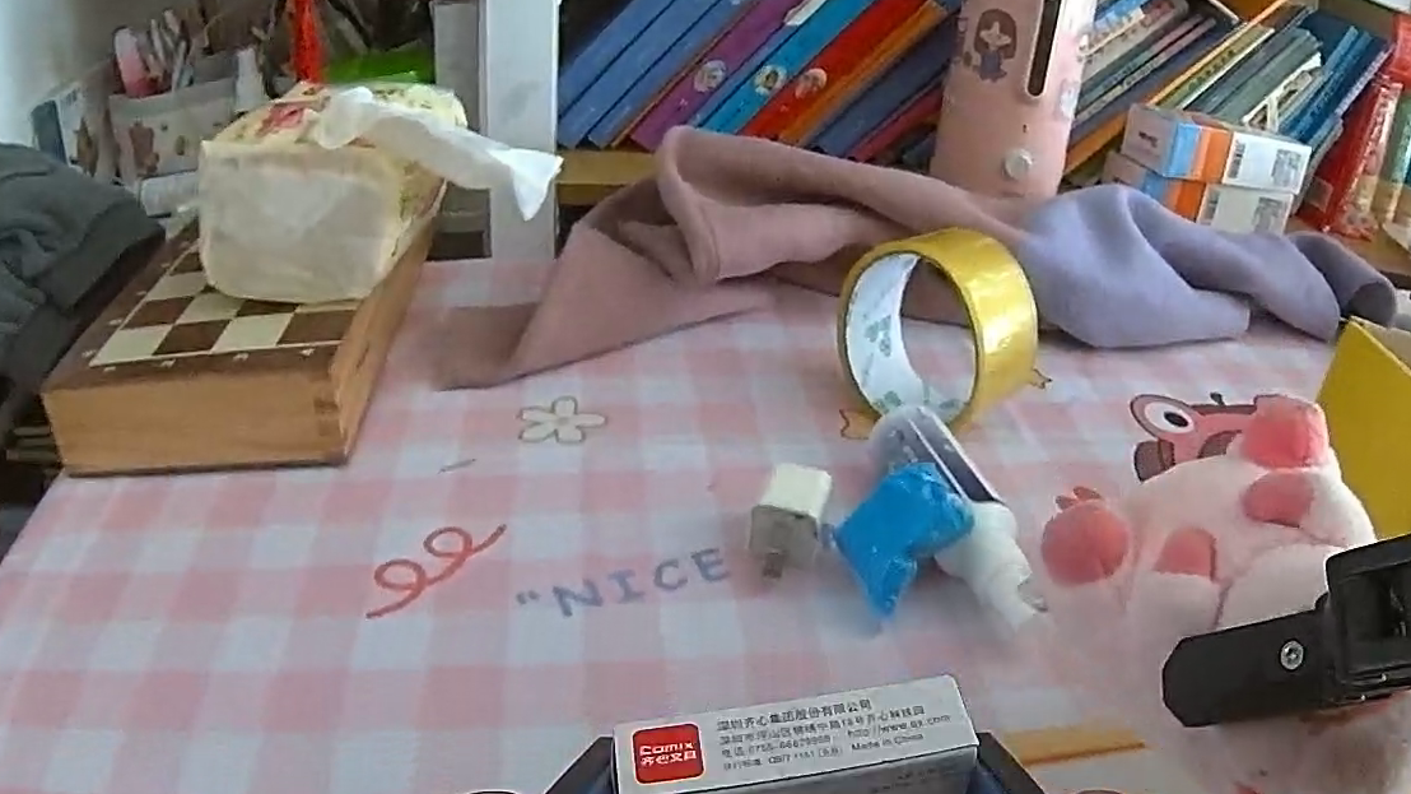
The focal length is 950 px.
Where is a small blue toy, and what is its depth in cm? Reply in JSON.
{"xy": [914, 512], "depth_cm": 32.7}
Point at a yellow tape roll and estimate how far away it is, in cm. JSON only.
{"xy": [986, 277], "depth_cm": 40.4}
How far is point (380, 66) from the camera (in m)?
0.550
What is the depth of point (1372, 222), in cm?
72.6
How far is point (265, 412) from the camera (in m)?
0.345
